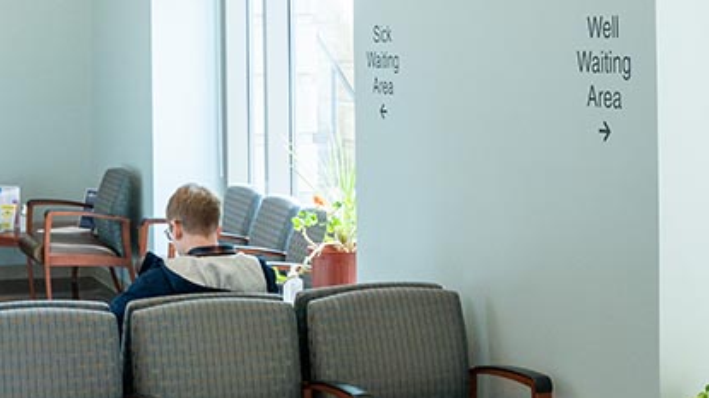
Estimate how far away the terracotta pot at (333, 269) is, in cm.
654.7
